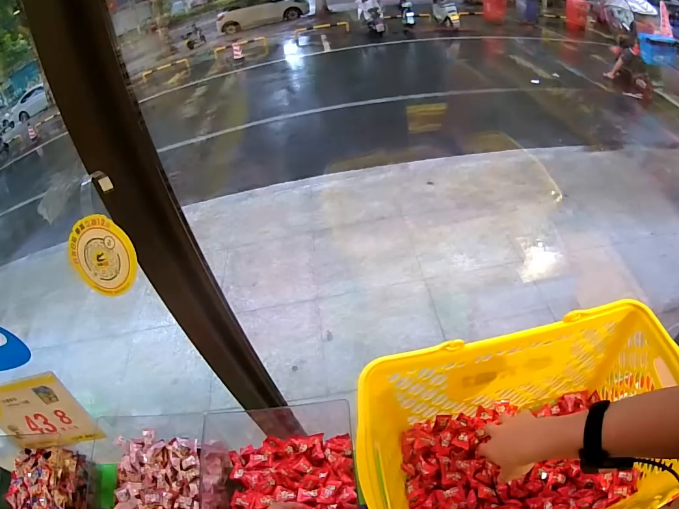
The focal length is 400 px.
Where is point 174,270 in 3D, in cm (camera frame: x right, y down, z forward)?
(-22.2, 1.8, 50.3)

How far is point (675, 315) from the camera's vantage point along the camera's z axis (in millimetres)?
1757

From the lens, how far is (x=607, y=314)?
49.2cm

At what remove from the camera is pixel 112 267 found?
36.0 centimetres

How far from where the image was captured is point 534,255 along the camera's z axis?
2252 mm

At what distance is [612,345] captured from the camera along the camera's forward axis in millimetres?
544

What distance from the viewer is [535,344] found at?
0.53m

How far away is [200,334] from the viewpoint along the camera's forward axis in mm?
583

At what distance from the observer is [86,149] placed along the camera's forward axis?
0.36m

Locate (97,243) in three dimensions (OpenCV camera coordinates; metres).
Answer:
(-0.246, -0.015, 0.350)

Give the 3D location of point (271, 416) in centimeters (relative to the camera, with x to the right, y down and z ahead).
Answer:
(-14.0, 32.0, 74.3)

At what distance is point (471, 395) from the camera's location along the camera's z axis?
588 mm
